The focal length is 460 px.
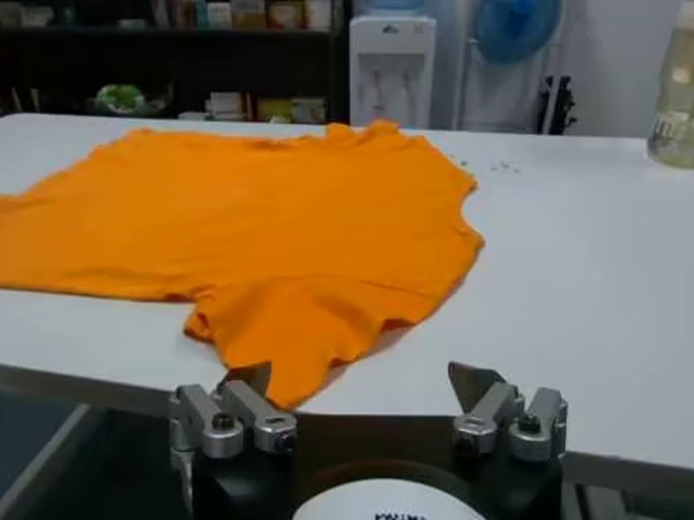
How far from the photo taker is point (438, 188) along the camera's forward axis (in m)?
0.554

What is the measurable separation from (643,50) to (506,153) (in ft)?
5.343

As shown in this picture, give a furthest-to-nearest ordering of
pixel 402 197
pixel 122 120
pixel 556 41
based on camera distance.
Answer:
1. pixel 556 41
2. pixel 122 120
3. pixel 402 197

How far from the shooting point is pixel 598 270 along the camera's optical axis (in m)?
0.412

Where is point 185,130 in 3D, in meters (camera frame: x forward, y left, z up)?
(0.793, 0.279, 0.223)

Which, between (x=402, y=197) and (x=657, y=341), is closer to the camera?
(x=657, y=341)

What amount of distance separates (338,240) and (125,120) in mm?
619

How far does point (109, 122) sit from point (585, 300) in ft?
2.743

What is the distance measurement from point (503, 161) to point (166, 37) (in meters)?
1.964

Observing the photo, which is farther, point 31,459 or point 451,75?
point 451,75

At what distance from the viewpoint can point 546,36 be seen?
4.955 feet

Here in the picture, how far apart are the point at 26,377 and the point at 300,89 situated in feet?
6.471

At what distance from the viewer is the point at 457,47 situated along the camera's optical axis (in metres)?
1.920

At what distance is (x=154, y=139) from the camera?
28.90 inches

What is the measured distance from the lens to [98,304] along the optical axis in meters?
0.371

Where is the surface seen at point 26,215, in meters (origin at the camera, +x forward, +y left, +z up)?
(0.507, 0.359, 0.050)

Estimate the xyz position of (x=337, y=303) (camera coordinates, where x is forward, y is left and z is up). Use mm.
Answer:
(353, 8, -33)

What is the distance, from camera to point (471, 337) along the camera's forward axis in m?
0.338

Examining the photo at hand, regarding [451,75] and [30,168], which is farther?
[451,75]

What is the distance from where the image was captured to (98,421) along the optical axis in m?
1.073

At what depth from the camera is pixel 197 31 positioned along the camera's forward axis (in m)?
1.825

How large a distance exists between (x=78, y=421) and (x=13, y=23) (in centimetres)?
189.1

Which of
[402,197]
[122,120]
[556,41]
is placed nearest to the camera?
[402,197]
